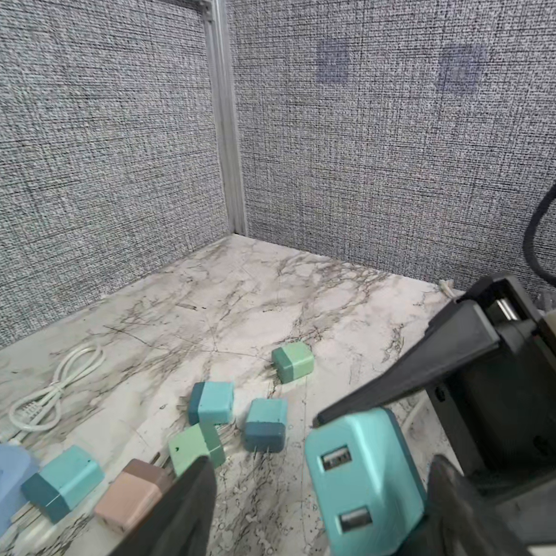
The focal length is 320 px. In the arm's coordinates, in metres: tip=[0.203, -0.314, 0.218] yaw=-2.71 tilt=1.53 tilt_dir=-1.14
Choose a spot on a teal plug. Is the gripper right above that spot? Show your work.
Teal plug: at (366, 482)
Where the gripper would land: (315, 530)
Offset right in the picture ≈ 0.017 m
Offset up in the picture ≈ 0.006 m
Picture right, in the arm's axes = (cos(yaw), sin(yaw)) = (cos(-2.71), sin(-2.71)) = (-0.908, -0.418)
Picture up, in the arm's axes = (-sin(yaw), cos(yaw)) = (0.418, -0.908)
Move = offset right × picture right + offset up × picture up = 0.017 × (-0.908, -0.418) + 0.006 × (0.418, -0.908) = (-0.013, -0.013) m
Goal = tip + move = (0.203, -0.314) + (-0.013, -0.013) = (0.190, -0.327) m
Length of the move = √((-0.013)² + (-0.013)²) = 0.018 m
Lined up (within 0.02 m)? 0.018 < 0.02, so yes
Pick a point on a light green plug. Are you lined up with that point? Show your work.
Light green plug: at (293, 360)
Where the gripper would land: (315, 530)
Offset right in the picture ≈ -0.023 m
Offset up in the picture ≈ 0.257 m
Picture right, in the arm's axes = (cos(yaw), sin(yaw)) = (cos(-2.71), sin(-2.71)) = (-0.908, -0.418)
Picture up, in the arm's axes = (-sin(yaw), cos(yaw)) = (0.418, -0.908)
Move = offset right × picture right + offset up × picture up = -0.023 × (-0.908, -0.418) + 0.257 × (0.418, -0.908) = (0.128, -0.224) m
Goal = tip + move = (0.203, -0.314) + (0.128, -0.224) = (0.331, -0.538) m
Length of the move = √(0.128² + (-0.224)²) = 0.258 m
Lined up (within 0.02 m)? 0.258 ≥ 0.02, so no
